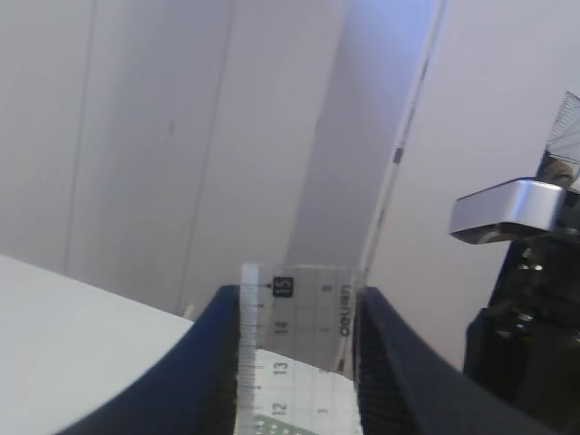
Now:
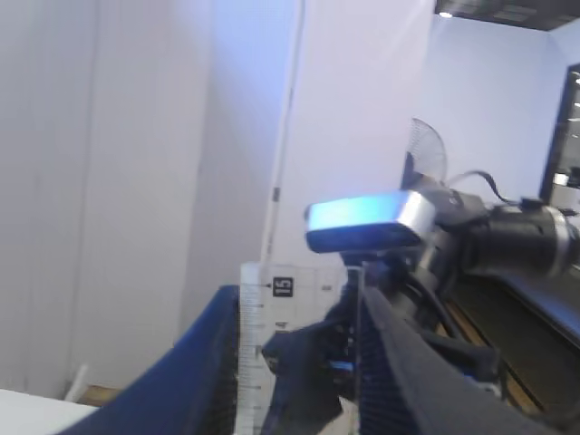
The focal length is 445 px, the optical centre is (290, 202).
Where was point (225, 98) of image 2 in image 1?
[352, 52]
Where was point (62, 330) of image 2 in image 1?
[177, 268]
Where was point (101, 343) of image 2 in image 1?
[210, 285]
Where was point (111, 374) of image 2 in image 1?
hidden
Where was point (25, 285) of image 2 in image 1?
[151, 220]
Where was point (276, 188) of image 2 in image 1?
[399, 150]
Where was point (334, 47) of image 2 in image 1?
out of view
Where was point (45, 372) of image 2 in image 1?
[160, 303]
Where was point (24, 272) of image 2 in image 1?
[151, 208]
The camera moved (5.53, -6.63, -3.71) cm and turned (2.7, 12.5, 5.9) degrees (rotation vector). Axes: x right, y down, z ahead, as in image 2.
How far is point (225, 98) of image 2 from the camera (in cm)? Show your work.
Same point in image 1: (352, 52)
Lens distortion: small
Without the rotation = (352, 52) rotated by (-2.7, -12.5, -5.9) degrees = (240, 75)
Disparity in y = 75 − 98 = -23 px
Pixels from centre = 75 − 202 = -127 px
Depth = (focal length × move down − pixels from centre × move ahead) / disparity = (445 × (-6.63) − (-127) × (-3.71)) / (-23) = (-2950.35 − 471.17) / (-23) = -3421.52 / (-23) = 148.8 cm
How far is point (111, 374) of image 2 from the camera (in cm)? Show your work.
Same point in image 1: hidden, so can't triangulate
Depth ≈ 173.5 cm
